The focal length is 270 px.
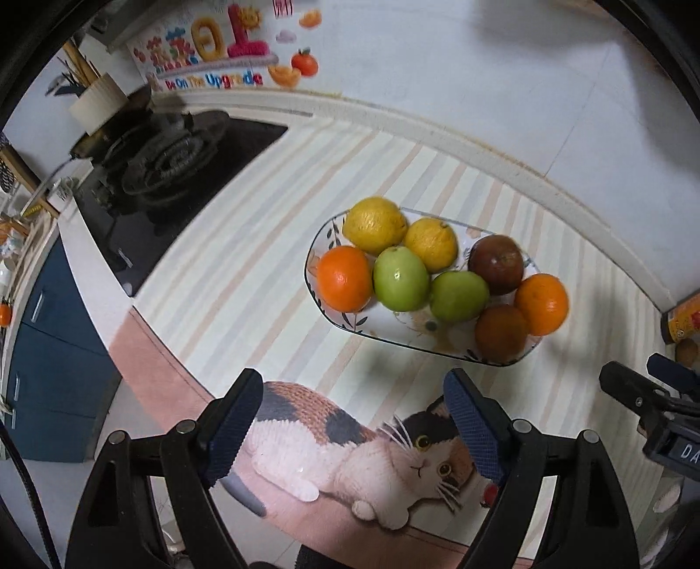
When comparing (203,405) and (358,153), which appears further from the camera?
(358,153)

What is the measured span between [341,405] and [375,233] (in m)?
0.174

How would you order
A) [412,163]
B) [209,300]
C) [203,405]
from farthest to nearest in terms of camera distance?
[412,163]
[209,300]
[203,405]

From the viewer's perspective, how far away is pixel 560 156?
0.259 metres

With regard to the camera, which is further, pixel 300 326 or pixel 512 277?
pixel 300 326

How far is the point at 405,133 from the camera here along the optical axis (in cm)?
38.8

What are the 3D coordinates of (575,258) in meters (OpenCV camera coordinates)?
(0.345, -0.060, 0.305)

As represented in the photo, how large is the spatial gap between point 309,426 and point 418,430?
0.359 ft

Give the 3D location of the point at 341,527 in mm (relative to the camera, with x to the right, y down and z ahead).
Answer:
(-11, 237, 201)

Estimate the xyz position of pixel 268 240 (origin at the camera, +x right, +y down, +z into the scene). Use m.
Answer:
(-0.107, -0.073, 0.329)

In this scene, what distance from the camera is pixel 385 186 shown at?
355 mm

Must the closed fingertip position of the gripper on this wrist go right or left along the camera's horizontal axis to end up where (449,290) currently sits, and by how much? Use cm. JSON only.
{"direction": "right", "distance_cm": 9.0}

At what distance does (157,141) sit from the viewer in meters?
0.400

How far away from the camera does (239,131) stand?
43.2 centimetres

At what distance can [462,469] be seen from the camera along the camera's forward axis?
220mm

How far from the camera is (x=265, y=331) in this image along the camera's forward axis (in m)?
0.285

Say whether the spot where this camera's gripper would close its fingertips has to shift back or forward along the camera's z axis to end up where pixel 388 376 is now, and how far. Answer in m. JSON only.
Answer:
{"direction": "forward", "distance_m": 0.132}

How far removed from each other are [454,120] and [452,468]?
0.463 metres

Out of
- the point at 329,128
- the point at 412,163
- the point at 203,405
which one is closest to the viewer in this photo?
the point at 203,405

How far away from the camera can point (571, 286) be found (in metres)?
0.289

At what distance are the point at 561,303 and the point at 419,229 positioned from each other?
16.6 centimetres

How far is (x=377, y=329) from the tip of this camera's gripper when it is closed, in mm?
132

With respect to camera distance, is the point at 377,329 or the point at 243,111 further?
the point at 243,111

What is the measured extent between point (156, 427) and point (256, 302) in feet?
0.705

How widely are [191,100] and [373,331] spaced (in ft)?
2.786

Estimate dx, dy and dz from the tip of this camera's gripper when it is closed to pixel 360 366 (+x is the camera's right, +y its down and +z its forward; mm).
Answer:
(9, 36, 137)

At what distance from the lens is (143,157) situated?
1.248ft
